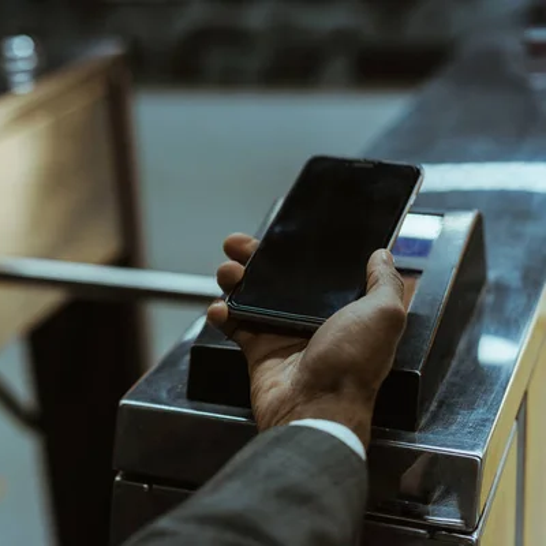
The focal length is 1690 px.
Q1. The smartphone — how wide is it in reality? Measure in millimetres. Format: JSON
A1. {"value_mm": 76}

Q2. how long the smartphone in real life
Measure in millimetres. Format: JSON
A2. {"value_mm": 142}

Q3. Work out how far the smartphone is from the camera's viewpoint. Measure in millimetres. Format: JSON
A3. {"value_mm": 1134}

